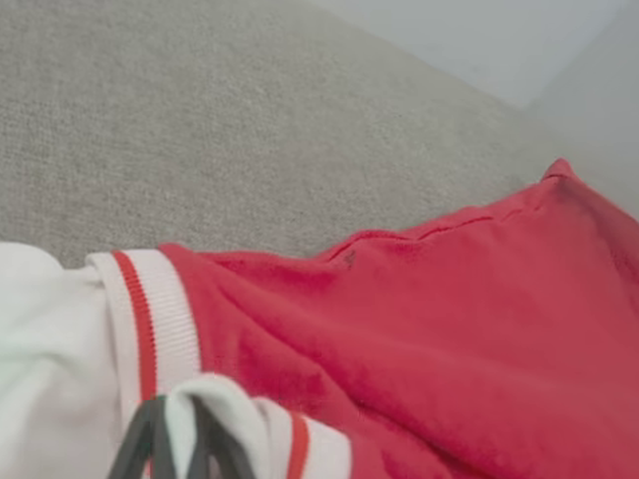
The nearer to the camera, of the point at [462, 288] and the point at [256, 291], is the point at [256, 291].
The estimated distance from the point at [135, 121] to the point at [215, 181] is 3.0 cm.
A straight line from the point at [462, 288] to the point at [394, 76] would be 12.9 cm long.
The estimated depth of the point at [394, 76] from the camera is 32.8 cm.
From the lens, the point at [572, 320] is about 27.1 cm away.
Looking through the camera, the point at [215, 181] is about 19.8 cm away.
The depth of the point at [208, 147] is 20.6 cm.
